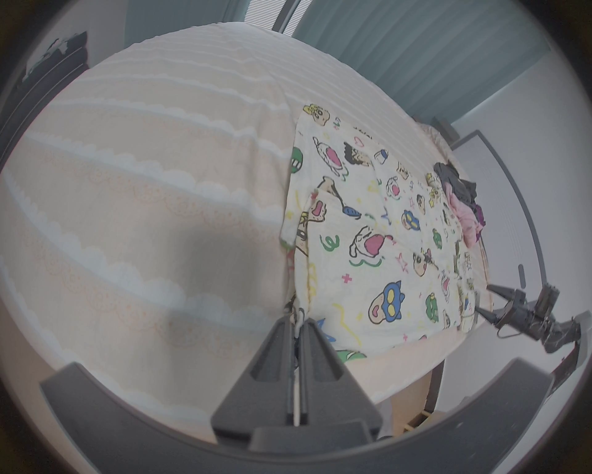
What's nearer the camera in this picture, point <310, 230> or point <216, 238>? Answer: point <216, 238>
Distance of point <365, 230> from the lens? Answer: about 14.8 cm
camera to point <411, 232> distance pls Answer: about 21.4 cm
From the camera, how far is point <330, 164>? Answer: about 17.9 cm
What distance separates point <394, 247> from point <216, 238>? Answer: about 16.9 cm
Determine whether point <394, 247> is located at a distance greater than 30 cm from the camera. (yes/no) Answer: no
